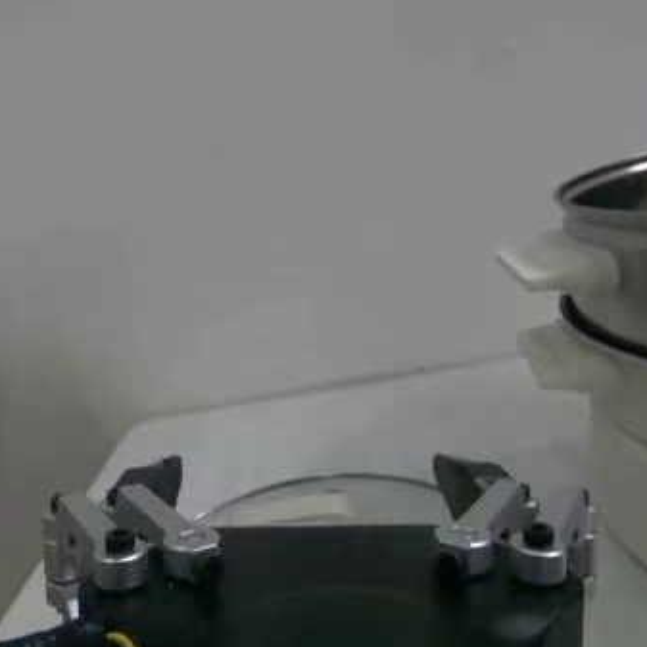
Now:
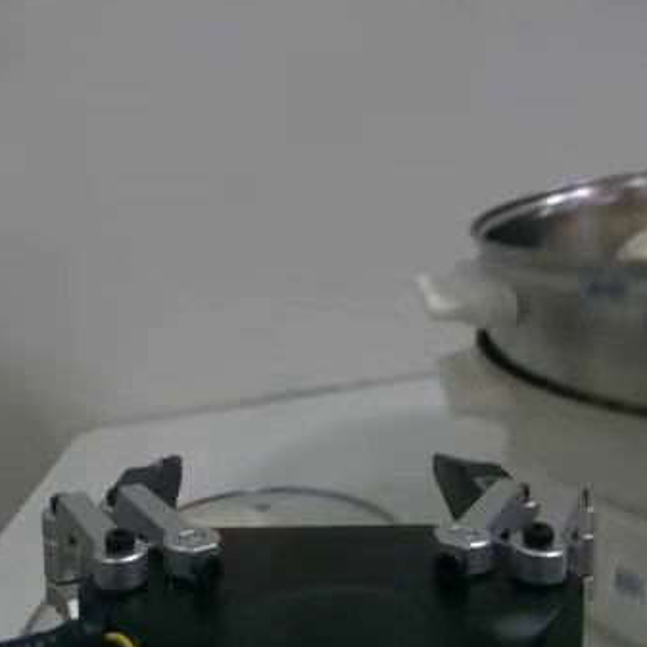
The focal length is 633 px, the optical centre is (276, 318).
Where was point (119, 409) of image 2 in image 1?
[173, 399]
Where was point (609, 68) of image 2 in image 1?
out of view
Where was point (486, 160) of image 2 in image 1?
[547, 134]
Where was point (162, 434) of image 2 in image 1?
[222, 423]
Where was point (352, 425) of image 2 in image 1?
[414, 410]
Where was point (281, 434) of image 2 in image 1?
[340, 421]
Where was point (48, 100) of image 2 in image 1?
[99, 89]
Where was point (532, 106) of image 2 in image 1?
[596, 77]
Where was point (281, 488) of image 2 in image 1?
[347, 474]
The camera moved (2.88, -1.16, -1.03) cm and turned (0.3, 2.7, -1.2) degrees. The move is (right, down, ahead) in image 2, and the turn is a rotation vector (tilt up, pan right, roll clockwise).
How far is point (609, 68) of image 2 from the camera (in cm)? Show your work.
In image 1: out of view, so can't triangulate
Depth ≈ 63.3 cm
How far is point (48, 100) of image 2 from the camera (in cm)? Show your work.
In image 1: (99, 89)
Lens distortion: small
Corrected for the turn = (99, 89) rotated by (-0.3, -2.7, 1.2) degrees = (72, 85)
Shift in x = 72 − 48 = 24 px
Pixels from centre = 72 − 276 = -204 px
Depth = (focal length × move right − pixels from centre × move ahead) / shift = (633 × 2.88 − (-204) × (-1.03)) / 24 = (1823.04 − 210.12) / 24 = 1612.92 / 24 = 67.2 cm
